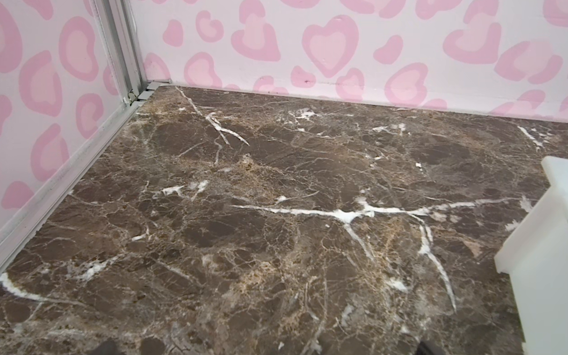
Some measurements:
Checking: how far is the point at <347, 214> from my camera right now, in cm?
27.8 cm
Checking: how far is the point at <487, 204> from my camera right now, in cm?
29.8 cm
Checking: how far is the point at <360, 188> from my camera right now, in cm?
30.4 cm
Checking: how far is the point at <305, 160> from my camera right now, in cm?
33.0 cm
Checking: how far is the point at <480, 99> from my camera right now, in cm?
44.7 cm
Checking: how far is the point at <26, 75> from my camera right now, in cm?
29.5 cm
